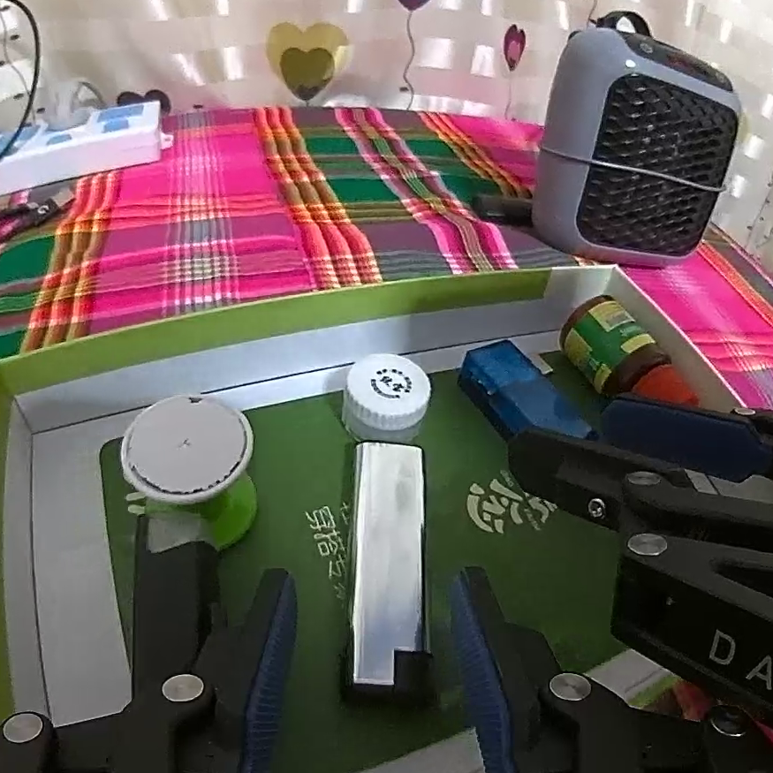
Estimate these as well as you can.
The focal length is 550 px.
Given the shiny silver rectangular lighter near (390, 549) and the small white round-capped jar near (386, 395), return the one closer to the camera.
the shiny silver rectangular lighter
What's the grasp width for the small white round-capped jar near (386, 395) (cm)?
2.7 cm
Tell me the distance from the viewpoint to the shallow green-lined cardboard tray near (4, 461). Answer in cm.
13.2 cm
